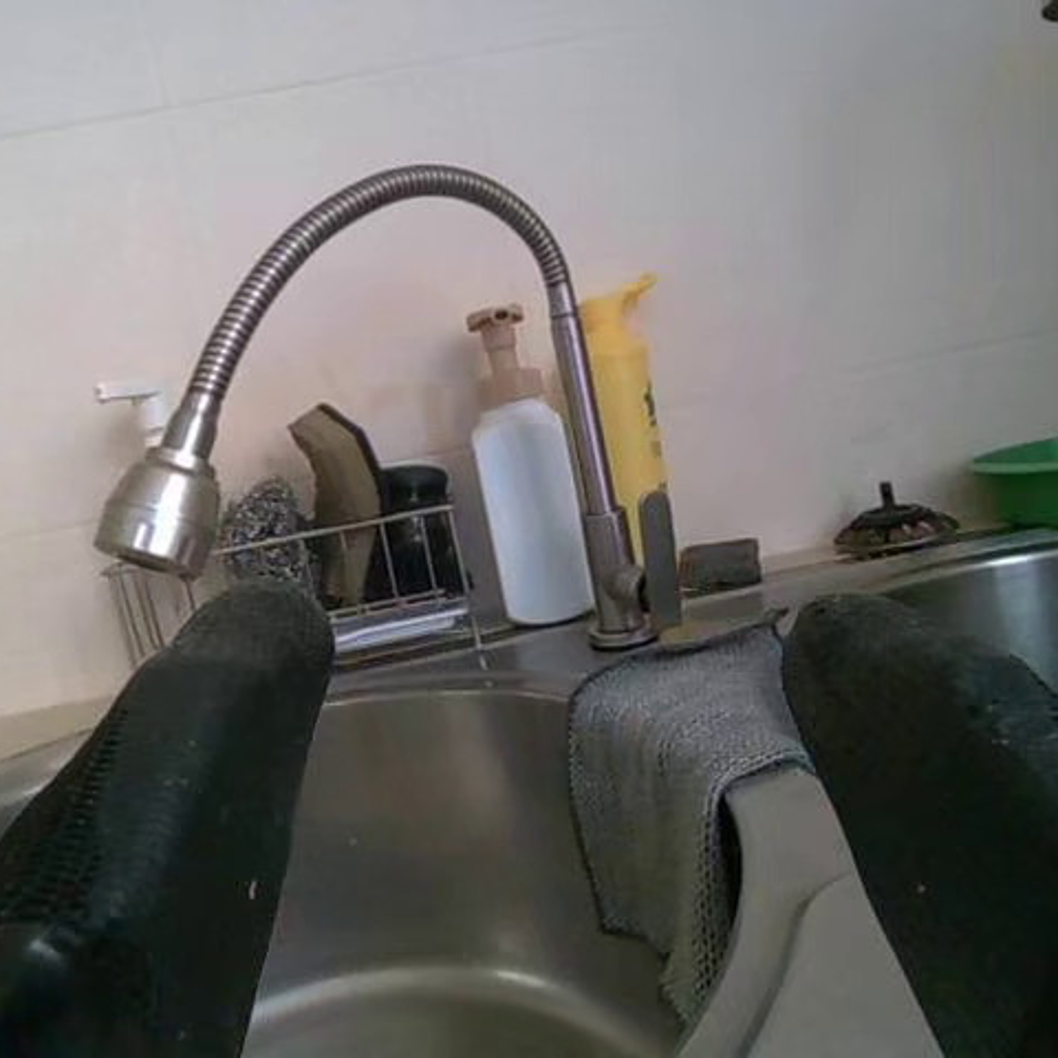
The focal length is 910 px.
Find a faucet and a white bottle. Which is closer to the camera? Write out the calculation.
Faucet: pixel (162, 505), depth: about 32.9 cm
White bottle: pixel (521, 435), depth: about 54.1 cm
Comparison: 32.9 < 54.1
Answer: faucet
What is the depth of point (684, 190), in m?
0.601
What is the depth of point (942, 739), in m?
0.072
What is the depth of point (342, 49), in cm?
57.3
